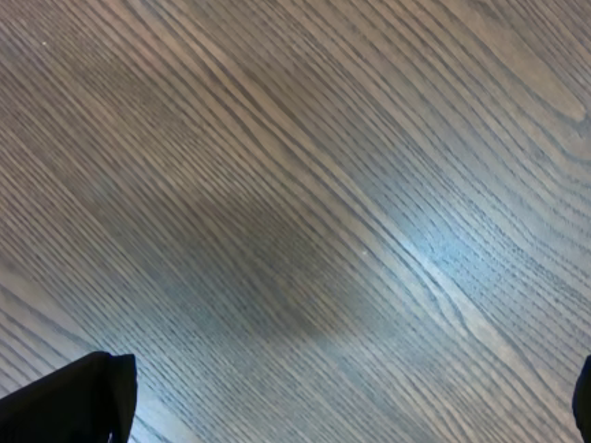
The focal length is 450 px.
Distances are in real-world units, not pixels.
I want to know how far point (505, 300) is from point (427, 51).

5.8 in

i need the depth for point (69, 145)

9.8 in

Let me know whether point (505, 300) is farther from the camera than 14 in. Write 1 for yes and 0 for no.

0

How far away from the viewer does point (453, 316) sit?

9.5 in

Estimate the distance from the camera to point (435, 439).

9.6 in

